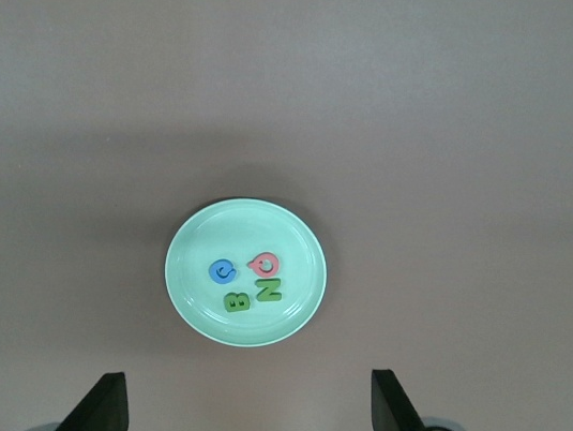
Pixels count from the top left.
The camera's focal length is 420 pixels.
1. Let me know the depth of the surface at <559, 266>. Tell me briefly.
The surface at <559, 266> appears at a camera distance of 535 mm.
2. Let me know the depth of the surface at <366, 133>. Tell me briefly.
The surface at <366, 133> appears at a camera distance of 487 mm.
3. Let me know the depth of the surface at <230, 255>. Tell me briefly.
The surface at <230, 255> appears at a camera distance of 522 mm.
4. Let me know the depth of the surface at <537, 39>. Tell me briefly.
The surface at <537, 39> appears at a camera distance of 462 mm.
